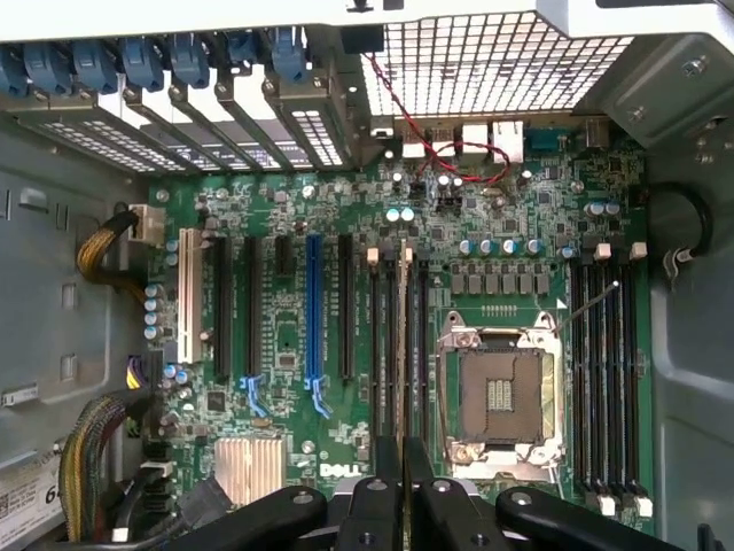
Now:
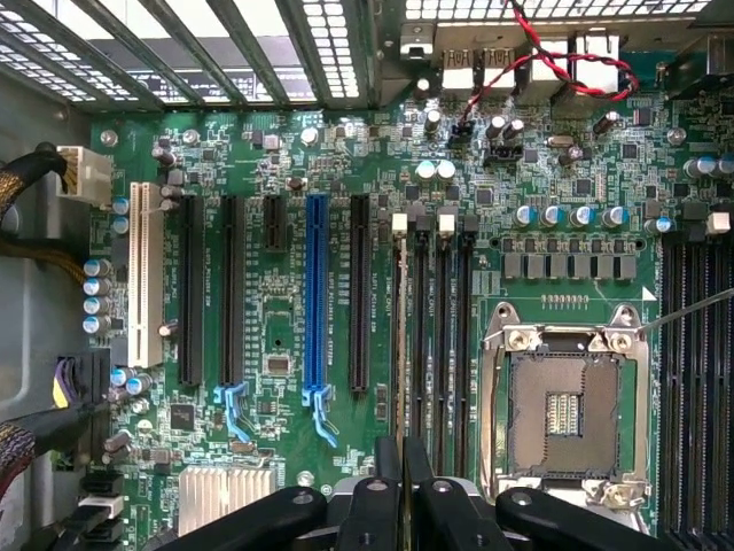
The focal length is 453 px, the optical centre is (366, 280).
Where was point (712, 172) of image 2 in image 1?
[603, 213]
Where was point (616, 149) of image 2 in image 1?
[534, 197]
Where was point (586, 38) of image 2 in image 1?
[499, 123]
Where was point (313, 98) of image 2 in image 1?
[310, 164]
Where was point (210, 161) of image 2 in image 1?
[236, 211]
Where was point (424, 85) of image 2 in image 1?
[389, 155]
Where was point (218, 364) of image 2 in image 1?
[243, 361]
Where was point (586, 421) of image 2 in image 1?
[517, 400]
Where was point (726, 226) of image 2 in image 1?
[608, 253]
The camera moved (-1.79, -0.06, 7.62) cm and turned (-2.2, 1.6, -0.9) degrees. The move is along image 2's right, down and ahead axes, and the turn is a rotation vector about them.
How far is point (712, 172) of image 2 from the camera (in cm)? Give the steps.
Same point in image 1: (603, 213)
Lens distortion: small
Without the rotation = (603, 213) rotated by (2.2, -1.6, 0.9) degrees = (590, 200)
Shift in x = 590 - 712 = -122 px
Pixels from centre = 590 - 366 = 224 px
Depth = (focal length * move right - pixels from centre * move ahead) / shift = (453 * (-1.79) - 224 * 7.62) / (-122) = (-810.87 - 1706.88) / (-122) = -2517.75 / (-122) = 20.6 cm
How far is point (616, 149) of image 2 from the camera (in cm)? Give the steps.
Same point in image 1: (534, 197)
Lens distortion: small
Without the rotation = (534, 197) rotated by (2.2, -1.6, 0.9) degrees = (522, 182)
Shift in x = 522 - 616 = -94 px
Pixels from centre = 522 - 366 = 156 px
Depth = (focal length * move right - pixels from centre * move ahead) / shift = (453 * (-1.79) - 156 * 7.62) / (-94) = (-810.87 - 1188.72) / (-94) = -1999.59 / (-94) = 21.3 cm
